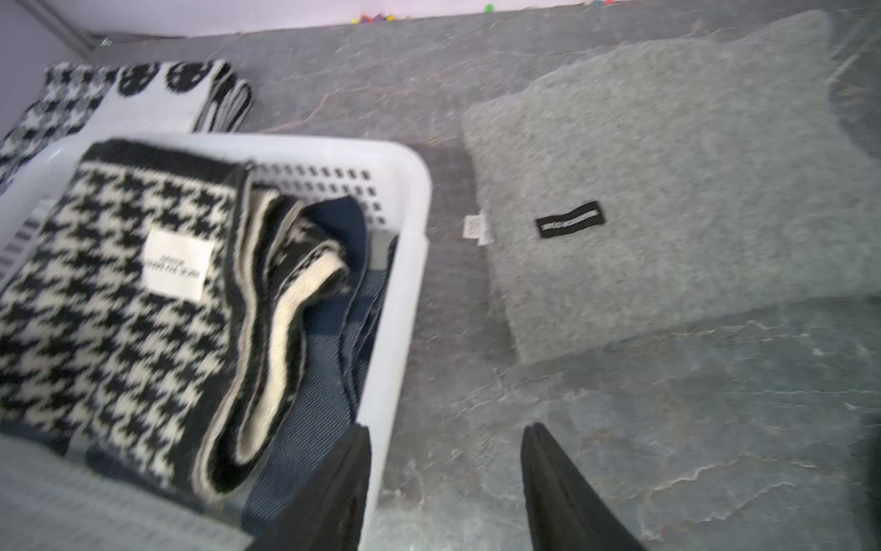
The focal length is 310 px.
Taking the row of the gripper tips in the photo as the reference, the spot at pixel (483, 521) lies below it.
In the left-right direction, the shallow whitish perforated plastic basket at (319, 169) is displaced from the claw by 0.09 m to the left.
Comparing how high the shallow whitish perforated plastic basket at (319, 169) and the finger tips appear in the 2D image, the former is higher.
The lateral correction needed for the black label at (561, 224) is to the right.
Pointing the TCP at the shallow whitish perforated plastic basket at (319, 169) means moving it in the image up.
